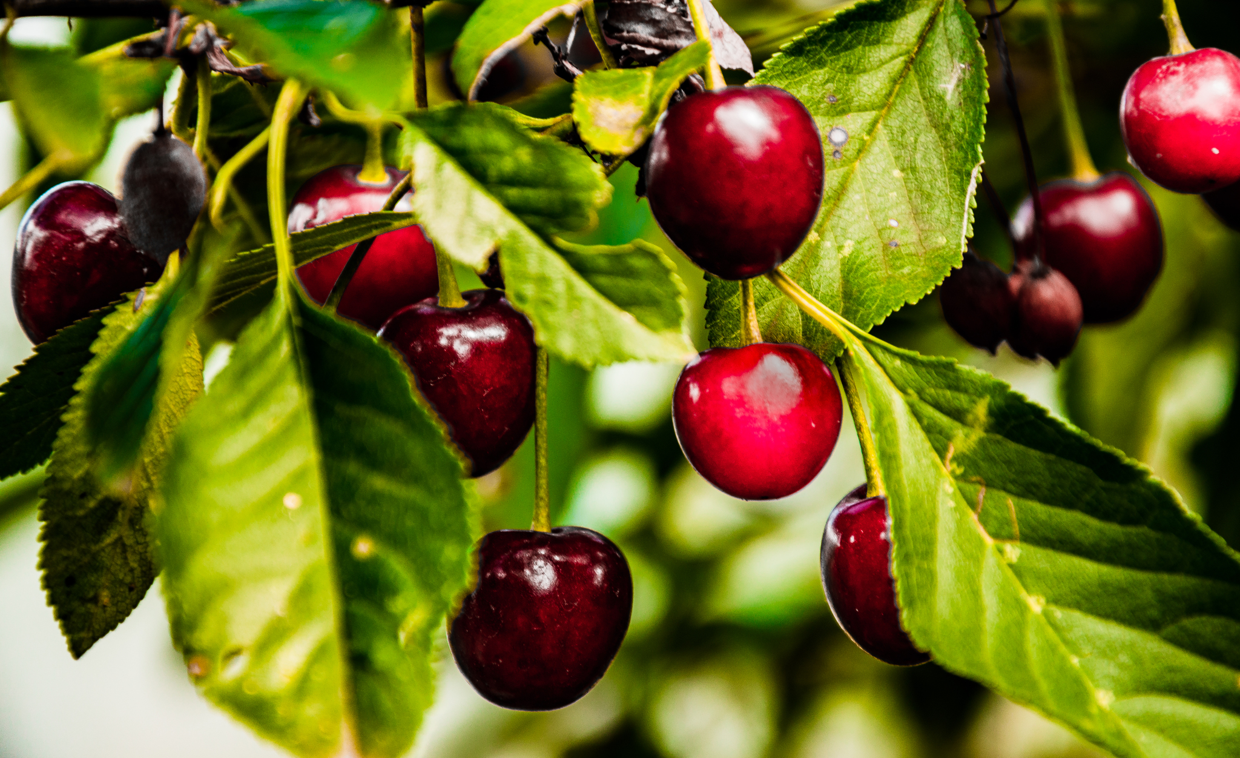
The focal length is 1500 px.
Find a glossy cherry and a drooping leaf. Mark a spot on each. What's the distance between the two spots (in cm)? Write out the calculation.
Glossy cherry: at (737, 179), depth ≈ 16.1 cm
Drooping leaf: at (98, 514), depth ≈ 17.8 cm
Gap across the image ≈ 8.3 cm
Depth gap = 17.8 - 16.1 = 1.7 cm
Straight-line distance = √(gap across the image² + depth gap²) = √(8.3² + 1.7²) = 8.5 cm
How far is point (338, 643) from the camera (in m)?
0.150
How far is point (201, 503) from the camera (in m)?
0.152
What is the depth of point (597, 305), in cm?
15.7
